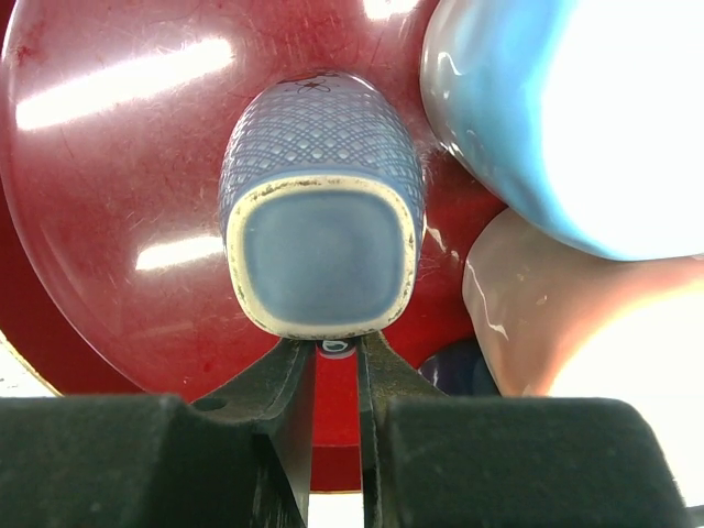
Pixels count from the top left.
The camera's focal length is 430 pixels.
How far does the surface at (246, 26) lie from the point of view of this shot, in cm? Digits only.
15.2

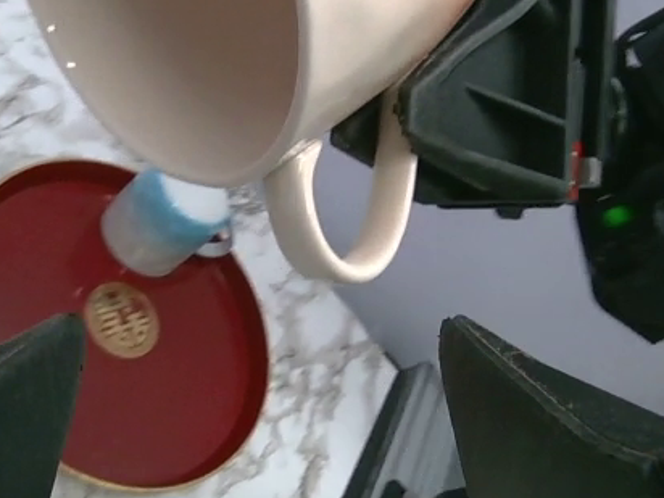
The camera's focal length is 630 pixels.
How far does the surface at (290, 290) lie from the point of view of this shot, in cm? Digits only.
74.1

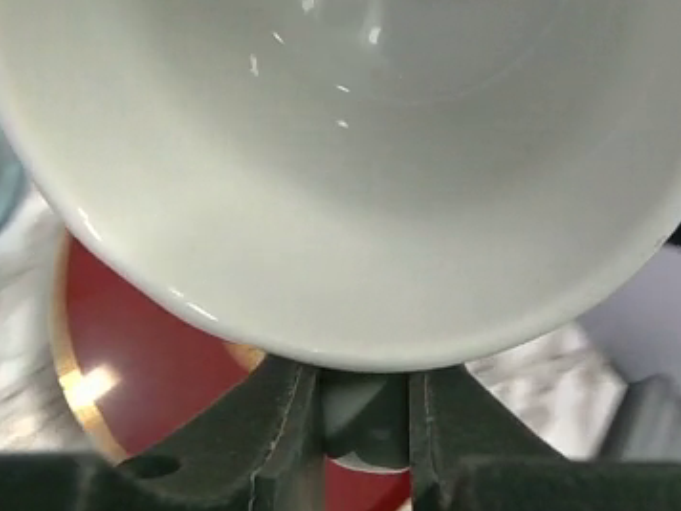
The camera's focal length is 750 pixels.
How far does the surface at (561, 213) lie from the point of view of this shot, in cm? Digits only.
10.4

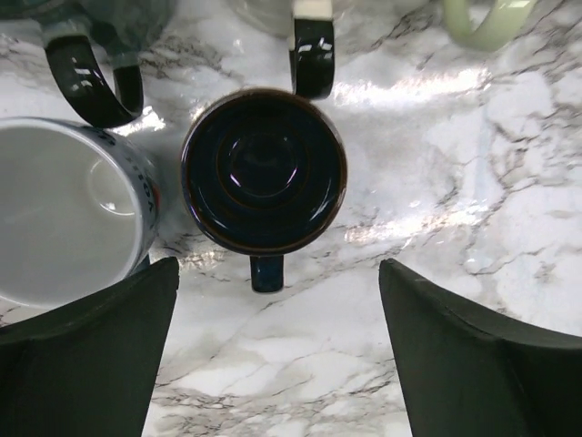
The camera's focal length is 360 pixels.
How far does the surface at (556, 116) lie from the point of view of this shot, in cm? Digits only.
22.0

